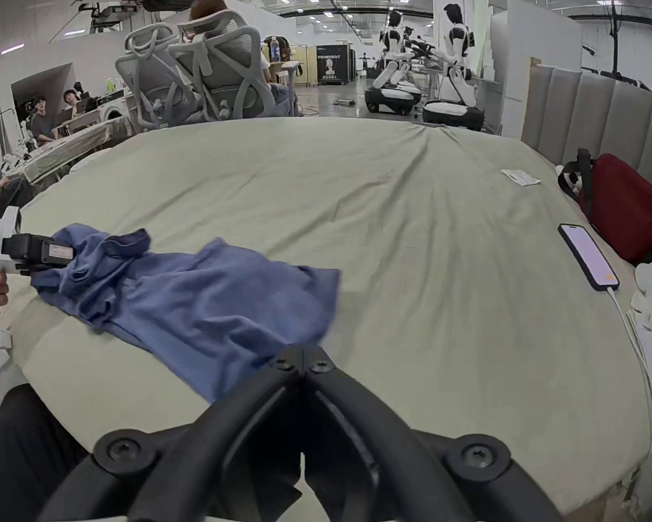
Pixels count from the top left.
Operator: Is the distance from the camera to the spot at (482,226) greater than the distance to the spot at (143,331)?
Robot: Yep
Operator: How much distance separates the camera from the spot at (285,368)? (Unit: cm) Digits only.
Robot: 9.0
Operator: Looking from the camera, how much further away is the spot at (310,154) than the spot at (145,290)? (Unit: cm) Digits only.
Robot: 37.1
Operator: Between the spot at (464,372) and the spot at (505,65), which is nearer the lens?
Robot: spot at (464,372)
Operator: From the spot at (505,65), how far is the spot at (143,331)? (Unit: cm) Digits only.
Robot: 348.5
Operator: What is the Euclidean distance between the spot at (145,290) and the spot at (464,372)? (Unit: cm) Digits only.
Robot: 32.2
